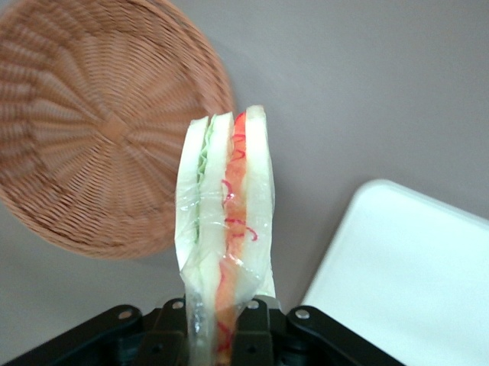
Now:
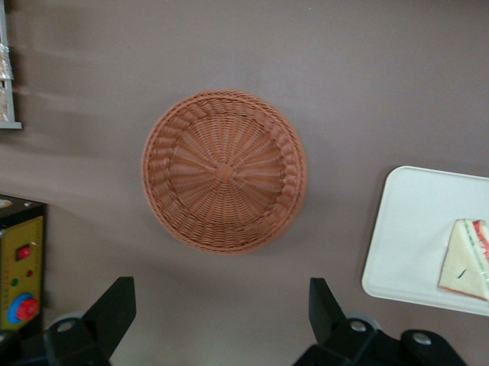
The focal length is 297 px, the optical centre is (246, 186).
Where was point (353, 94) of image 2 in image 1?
[334, 54]
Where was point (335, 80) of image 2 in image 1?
[312, 25]
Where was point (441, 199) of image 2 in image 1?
[423, 240]
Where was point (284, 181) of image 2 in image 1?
hidden
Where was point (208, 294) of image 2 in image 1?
[65, 305]
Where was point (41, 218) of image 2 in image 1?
out of view
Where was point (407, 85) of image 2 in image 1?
[416, 59]
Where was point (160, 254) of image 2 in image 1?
[2, 232]
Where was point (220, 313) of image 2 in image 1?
hidden
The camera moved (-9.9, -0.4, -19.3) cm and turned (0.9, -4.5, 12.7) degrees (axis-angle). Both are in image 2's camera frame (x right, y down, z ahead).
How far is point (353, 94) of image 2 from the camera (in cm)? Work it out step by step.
In image 1: (334, 54)
Lens distortion: small
With the camera's turn undone = (334, 54) rotated by (-0.9, 4.5, -12.7) degrees = (328, 38)
Disparity in y = 38 - 94 = -56 px
Pixels from centre = 38 - 186 = -148 px
Depth = (focal length * move down - pixels from centre * move ahead) / disparity = (297 * (-0.4) - (-148) * (-19.3)) / (-56) = (-118.8 - 2856.4) / (-56) = -2975.2 / (-56) = 53.1 cm
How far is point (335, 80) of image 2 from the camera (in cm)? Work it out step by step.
In image 1: (312, 25)
Lens distortion: small
With the camera's turn undone = (312, 25) rotated by (-0.9, 4.5, -12.7) degrees = (299, 15)
Disparity in y = 15 - 80 = -65 px
Pixels from centre = 15 - 186 = -171 px
Depth = (focal length * move down - pixels from centre * move ahead) / disparity = (297 * (-0.4) - (-171) * (-19.3)) / (-65) = (-118.8 - 3300.3) / (-65) = -3419.1 / (-65) = 52.6 cm
